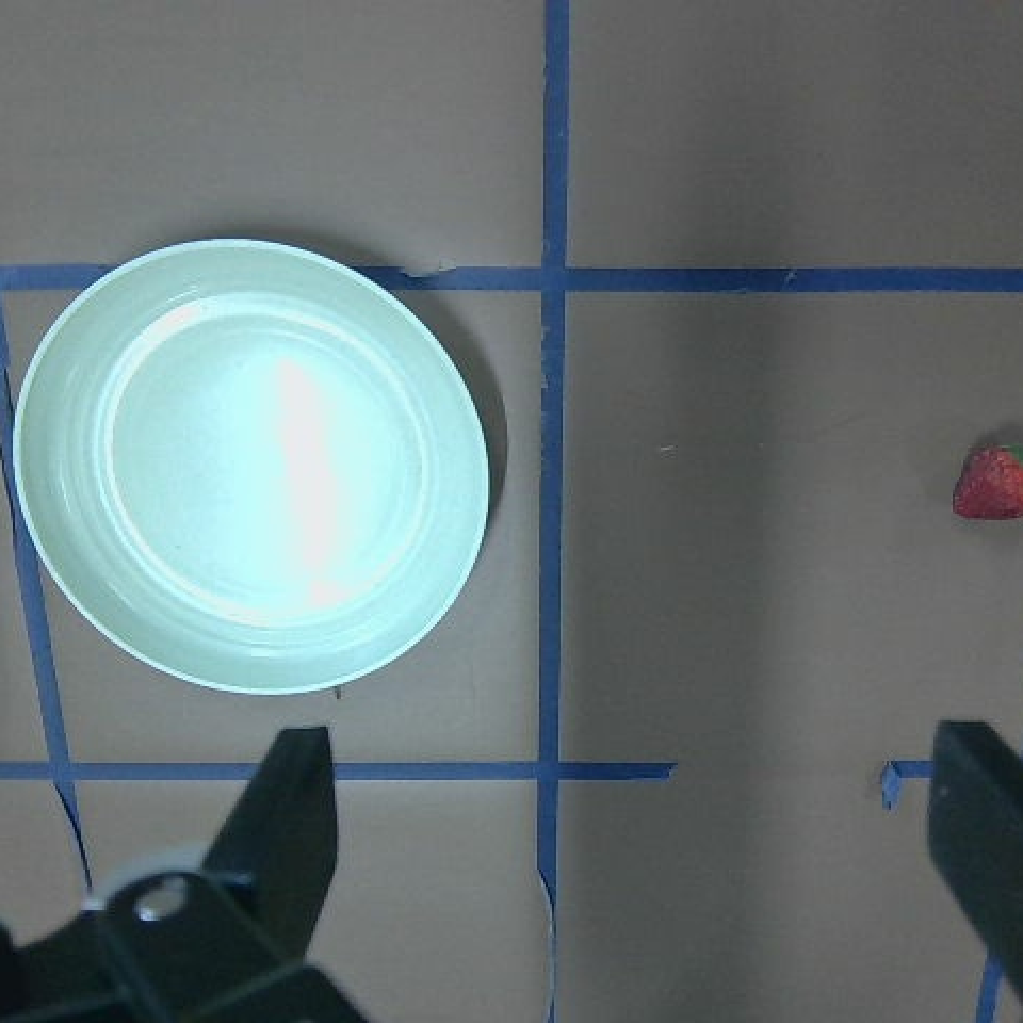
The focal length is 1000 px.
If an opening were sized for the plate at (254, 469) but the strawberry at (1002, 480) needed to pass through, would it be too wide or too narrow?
too wide

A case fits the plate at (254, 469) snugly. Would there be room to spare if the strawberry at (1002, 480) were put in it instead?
yes

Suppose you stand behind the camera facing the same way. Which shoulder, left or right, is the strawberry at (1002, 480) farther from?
left

